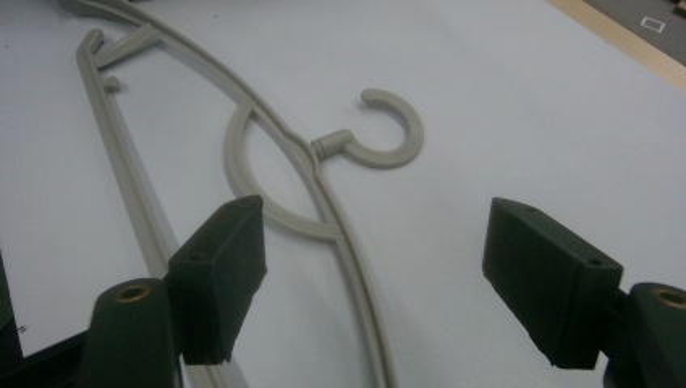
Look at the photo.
Q1. Tell me how far into the scene point (x=568, y=143) sits, measured from the camera.
A1. approx. 263 millimetres

Q2. What's the z-distance of point (x=452, y=149) from the camera?
A2. approx. 247 millimetres

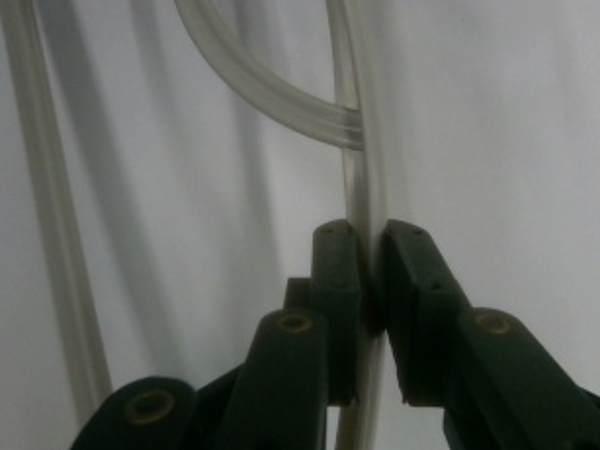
Q3. Tell me how far into the scene point (x=202, y=249) sits, measured from the camera.
A3. approx. 154 millimetres

Q4. What's the z-distance of point (x=249, y=405) from the camera?
A4. approx. 52 millimetres

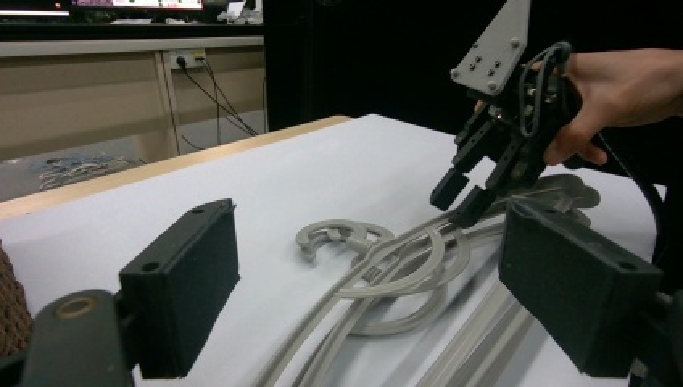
Q5. Tell me how far into the scene point (x=39, y=110) sits, measured from the camera.
A5. approx. 1201 millimetres

Q6. What's the z-distance of point (x=74, y=94) from the camera?
A6. approx. 1251 millimetres

